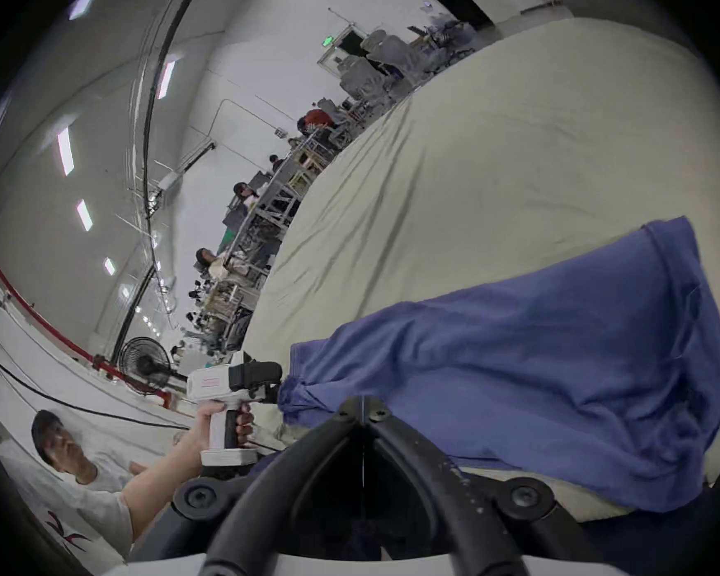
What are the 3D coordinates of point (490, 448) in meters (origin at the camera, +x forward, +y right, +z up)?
(0.145, 0.109, -0.133)

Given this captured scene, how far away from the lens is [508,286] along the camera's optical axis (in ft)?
0.650

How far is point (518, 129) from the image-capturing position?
0.274 metres

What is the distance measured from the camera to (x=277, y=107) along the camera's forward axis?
5126 mm

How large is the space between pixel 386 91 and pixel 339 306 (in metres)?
3.875

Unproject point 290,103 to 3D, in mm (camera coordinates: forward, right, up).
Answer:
(5052, -1935, 5144)

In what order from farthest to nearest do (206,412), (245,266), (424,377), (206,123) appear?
(206,123), (245,266), (206,412), (424,377)

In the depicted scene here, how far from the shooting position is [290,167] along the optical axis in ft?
6.420

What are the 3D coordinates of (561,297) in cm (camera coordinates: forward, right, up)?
(15.1, 17.1, -0.7)

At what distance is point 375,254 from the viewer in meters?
0.431

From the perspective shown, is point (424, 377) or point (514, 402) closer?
point (514, 402)

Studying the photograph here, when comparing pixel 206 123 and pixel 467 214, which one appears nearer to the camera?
pixel 467 214

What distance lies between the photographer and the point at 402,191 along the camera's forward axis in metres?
0.460

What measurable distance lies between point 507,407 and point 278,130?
25.691 feet

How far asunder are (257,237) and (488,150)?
2.550 meters

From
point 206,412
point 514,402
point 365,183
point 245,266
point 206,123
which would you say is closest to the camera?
point 514,402

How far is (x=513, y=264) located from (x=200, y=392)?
0.504 m

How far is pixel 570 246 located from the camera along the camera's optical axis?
16.6 cm

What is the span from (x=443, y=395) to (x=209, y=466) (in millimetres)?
382

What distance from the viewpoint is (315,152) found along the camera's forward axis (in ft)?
14.319

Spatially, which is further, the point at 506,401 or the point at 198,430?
the point at 198,430

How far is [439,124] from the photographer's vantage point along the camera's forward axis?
1.591 ft

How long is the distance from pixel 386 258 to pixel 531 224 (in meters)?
0.237
